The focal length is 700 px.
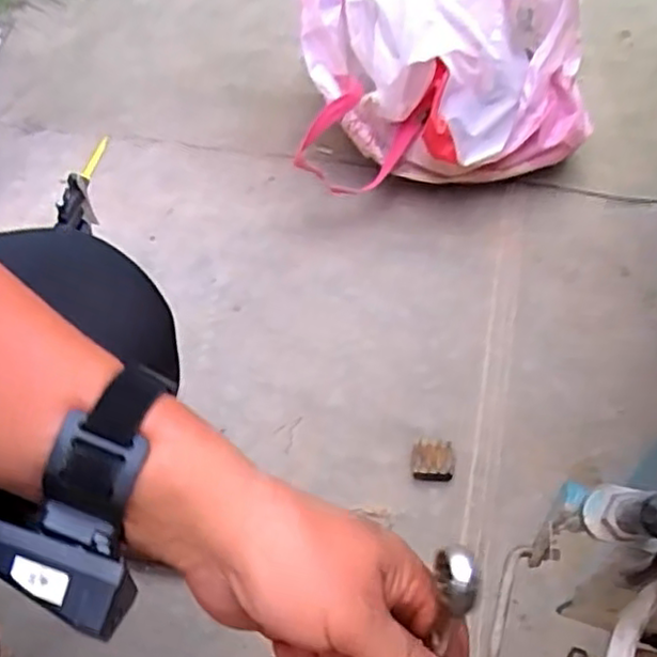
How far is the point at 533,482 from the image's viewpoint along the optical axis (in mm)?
685

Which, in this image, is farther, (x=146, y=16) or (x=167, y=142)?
(x=146, y=16)

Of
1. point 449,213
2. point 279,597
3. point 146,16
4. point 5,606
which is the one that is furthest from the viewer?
point 146,16

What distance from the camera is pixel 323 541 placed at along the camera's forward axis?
0.27 meters

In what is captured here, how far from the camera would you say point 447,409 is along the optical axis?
2.475ft

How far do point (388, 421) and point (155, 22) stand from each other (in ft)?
2.88

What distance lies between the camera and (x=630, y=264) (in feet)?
2.95

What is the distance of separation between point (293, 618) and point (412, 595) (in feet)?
0.20

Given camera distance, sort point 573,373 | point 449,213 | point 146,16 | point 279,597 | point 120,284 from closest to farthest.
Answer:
point 279,597, point 120,284, point 573,373, point 449,213, point 146,16

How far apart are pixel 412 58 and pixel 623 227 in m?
0.32

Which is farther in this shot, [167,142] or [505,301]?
[167,142]

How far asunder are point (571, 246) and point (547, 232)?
3.7 centimetres

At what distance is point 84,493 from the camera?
0.26 metres

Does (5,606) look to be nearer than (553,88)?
Yes

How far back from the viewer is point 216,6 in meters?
1.31

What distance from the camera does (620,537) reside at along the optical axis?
0.24 meters

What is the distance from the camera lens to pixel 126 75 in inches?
46.52

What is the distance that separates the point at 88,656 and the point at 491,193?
75.5cm

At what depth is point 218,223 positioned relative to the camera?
0.95 meters

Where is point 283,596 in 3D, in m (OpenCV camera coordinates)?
(-0.017, 0.107, 0.261)

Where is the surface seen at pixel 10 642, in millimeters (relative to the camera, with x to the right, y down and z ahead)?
(-282, 274, 545)

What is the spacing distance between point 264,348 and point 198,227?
20.6cm

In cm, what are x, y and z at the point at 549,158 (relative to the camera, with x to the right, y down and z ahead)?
(25.6, -18.3, 95.4)
